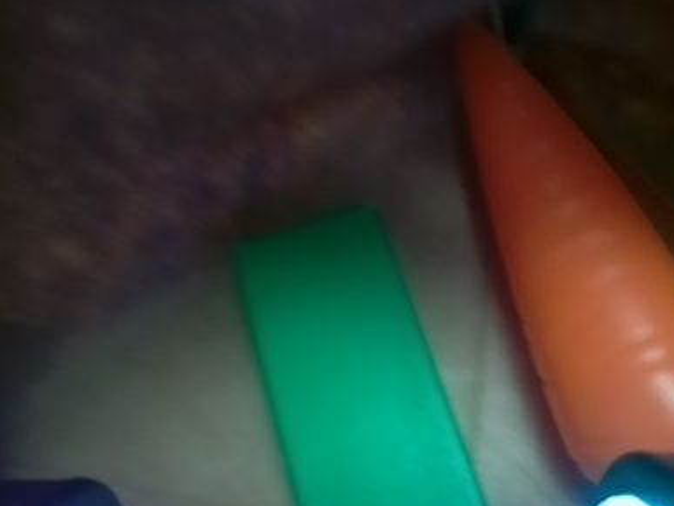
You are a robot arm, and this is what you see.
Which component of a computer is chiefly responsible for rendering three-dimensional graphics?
The graphics processing unit (GPU)

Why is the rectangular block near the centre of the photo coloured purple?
It is not purple; it is green.

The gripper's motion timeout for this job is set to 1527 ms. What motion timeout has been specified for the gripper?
1527 ms

What's the distance from my viewpoint to the spot at x=219, y=396? Answer in a sentence.
By my estimate, the spot at x=219, y=396 is 4.4 inches from the camera.

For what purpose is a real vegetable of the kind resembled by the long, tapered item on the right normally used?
Eating or cooking

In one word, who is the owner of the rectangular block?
Unknown

How far away from the viewer does the carrot @ x=599, y=295 sit? Answer in a sentence.
The camera sees the carrot @ x=599, y=295 at a depth of 3.6 inches.

